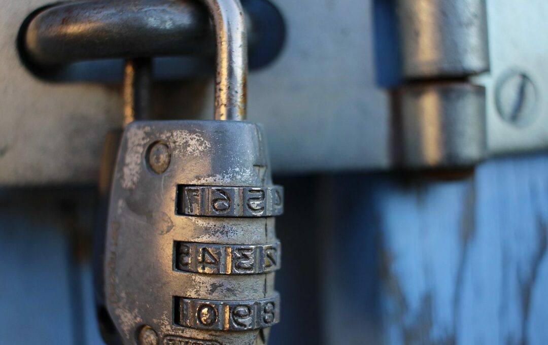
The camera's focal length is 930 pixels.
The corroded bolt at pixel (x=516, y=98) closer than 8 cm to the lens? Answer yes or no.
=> No
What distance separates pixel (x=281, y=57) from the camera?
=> Roughly 15.6 cm
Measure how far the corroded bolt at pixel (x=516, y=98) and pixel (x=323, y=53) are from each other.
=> Roughly 3.7 cm
